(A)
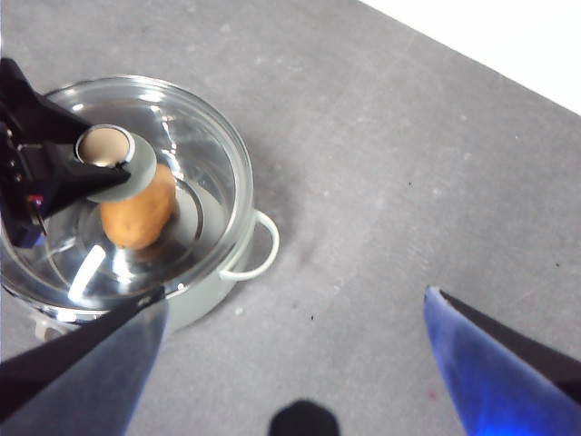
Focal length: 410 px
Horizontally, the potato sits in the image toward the left.
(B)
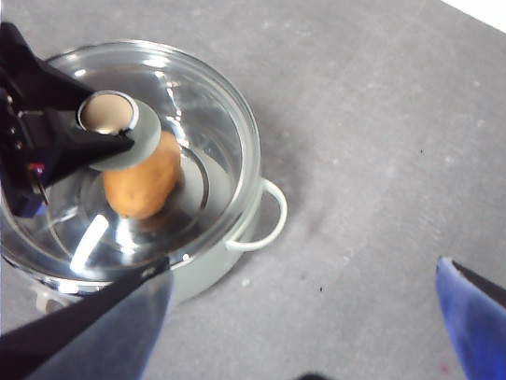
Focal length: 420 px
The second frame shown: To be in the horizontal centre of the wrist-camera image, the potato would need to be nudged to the right.
